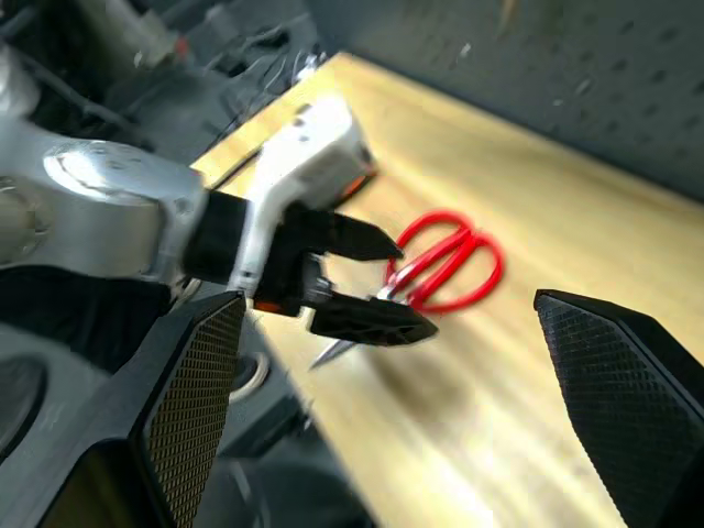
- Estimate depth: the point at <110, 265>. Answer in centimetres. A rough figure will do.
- 20 centimetres.
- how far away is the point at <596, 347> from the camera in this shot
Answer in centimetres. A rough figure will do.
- 8 centimetres.
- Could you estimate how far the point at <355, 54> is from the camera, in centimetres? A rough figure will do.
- 56 centimetres.
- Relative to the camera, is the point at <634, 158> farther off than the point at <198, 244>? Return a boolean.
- True
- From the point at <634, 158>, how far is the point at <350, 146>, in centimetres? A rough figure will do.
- 23 centimetres.
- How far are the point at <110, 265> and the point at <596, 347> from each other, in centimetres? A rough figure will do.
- 19 centimetres.
